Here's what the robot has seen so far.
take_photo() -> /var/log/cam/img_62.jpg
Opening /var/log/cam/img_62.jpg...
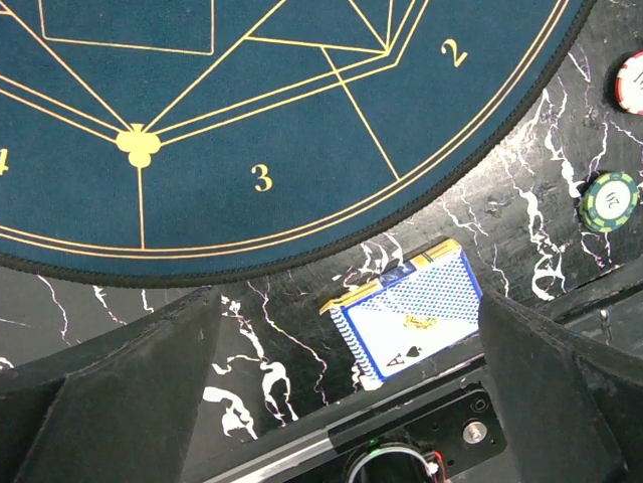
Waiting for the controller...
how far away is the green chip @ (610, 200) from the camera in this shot I'd estimate 29.4 cm.
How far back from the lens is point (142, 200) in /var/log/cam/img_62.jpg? Roughly 27.3 cm from the viewpoint.
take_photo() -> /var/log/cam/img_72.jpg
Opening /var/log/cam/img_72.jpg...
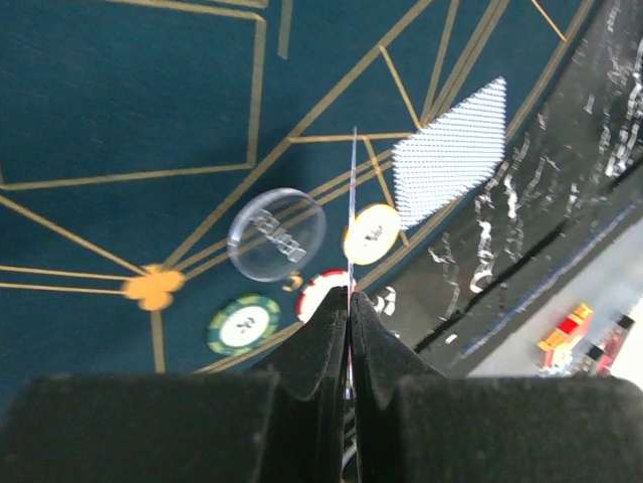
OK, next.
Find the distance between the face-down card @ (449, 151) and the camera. 26.3 cm from the camera.
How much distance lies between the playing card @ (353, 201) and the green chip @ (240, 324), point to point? Close to 9.0 cm.
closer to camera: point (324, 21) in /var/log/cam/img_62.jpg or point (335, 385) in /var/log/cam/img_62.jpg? Point (324, 21) in /var/log/cam/img_62.jpg.
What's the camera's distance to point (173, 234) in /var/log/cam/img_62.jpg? Estimated at 28.1 cm.
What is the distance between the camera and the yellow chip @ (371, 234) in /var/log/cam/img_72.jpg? 25.9 cm.
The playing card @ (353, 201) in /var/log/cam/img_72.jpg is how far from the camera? Estimated at 23.8 cm.
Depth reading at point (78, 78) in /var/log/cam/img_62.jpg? Estimated at 25.3 cm.
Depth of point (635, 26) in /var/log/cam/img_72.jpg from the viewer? Close to 32.1 cm.
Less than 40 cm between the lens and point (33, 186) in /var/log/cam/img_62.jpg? yes
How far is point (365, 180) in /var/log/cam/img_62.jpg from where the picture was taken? The camera is 28.1 cm from point (365, 180) in /var/log/cam/img_62.jpg.
